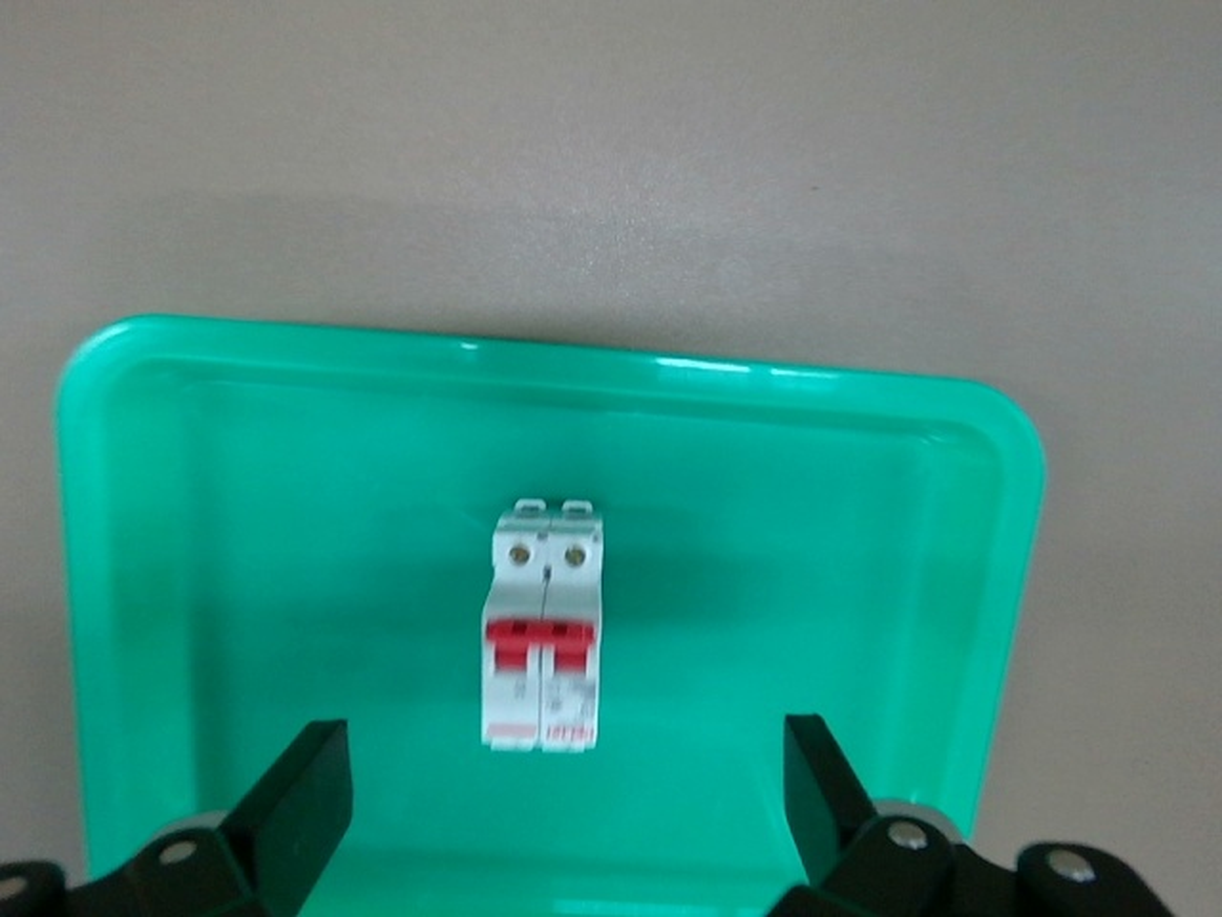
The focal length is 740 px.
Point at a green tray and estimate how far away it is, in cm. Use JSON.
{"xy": [287, 491], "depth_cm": 27.0}
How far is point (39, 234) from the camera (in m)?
0.25
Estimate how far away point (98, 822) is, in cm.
27.0
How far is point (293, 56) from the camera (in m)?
0.24
